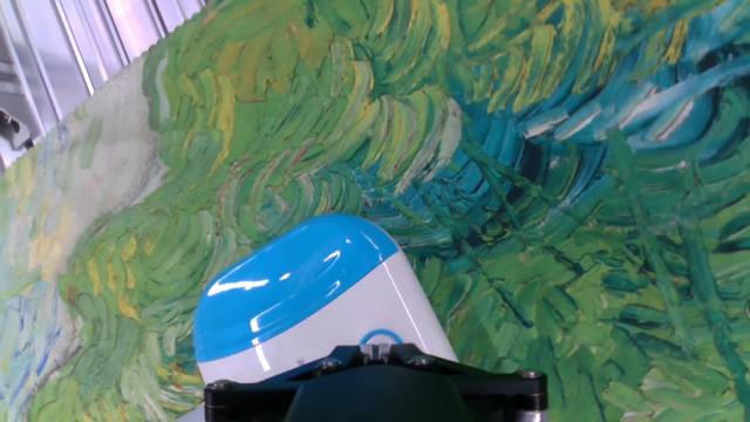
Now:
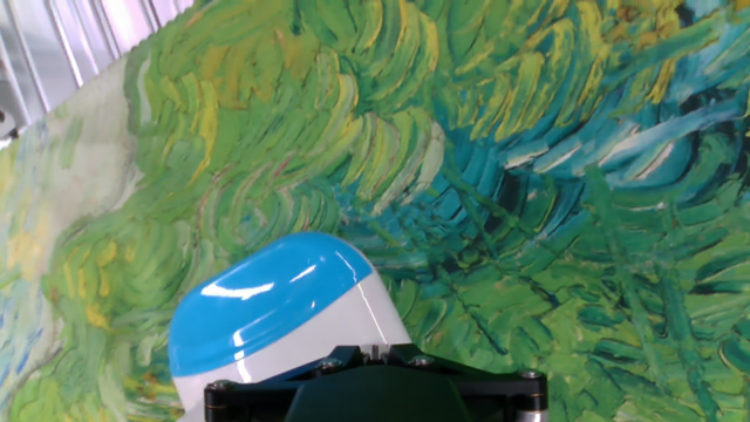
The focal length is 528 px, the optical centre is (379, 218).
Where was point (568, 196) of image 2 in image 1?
[591, 161]
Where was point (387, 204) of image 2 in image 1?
[409, 182]
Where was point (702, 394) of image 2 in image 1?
[729, 356]
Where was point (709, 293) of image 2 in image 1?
[734, 251]
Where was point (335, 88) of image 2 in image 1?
[350, 75]
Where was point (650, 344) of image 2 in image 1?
[676, 307]
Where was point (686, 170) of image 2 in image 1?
[707, 127]
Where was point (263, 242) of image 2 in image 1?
[283, 229]
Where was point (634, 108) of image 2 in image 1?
[651, 70]
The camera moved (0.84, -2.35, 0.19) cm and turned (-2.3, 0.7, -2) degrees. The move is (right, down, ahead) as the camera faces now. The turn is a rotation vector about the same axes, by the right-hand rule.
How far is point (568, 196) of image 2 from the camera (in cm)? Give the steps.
In image 1: (591, 161)
Lens distortion: small
Corrected for the turn = (591, 161) rotated by (2.3, -0.7, 2) degrees = (587, 147)
Disparity in y = 147 − 196 = -49 px
Pixels from centre = 147 − 218 = -71 px
Depth = (focal length × move down − pixels from centre × move ahead) ÷ disparity = (528 × (-2.35) − (-71) × 0.19) ÷ (-49) = (-1240.8 − (-13.49)) ÷ (-49) = -1227.31 ÷ (-49) = 25.0 cm
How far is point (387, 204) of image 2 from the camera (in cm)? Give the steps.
In image 1: (409, 182)
Lens distortion: small
Corrected for the turn = (409, 182) rotated by (2.3, -0.7, 2) degrees = (404, 162)
Disparity in y = 162 − 204 = -42 px
Pixels from centre = 162 − 218 = -56 px
Depth = (focal length × move down − pixels from centre × move ahead) ÷ disparity = (528 × (-2.35) − (-56) × 0.19) ÷ (-42) = (-1240.8 − (-10.64)) ÷ (-42) = -1230.16 ÷ (-42) = 29.3 cm
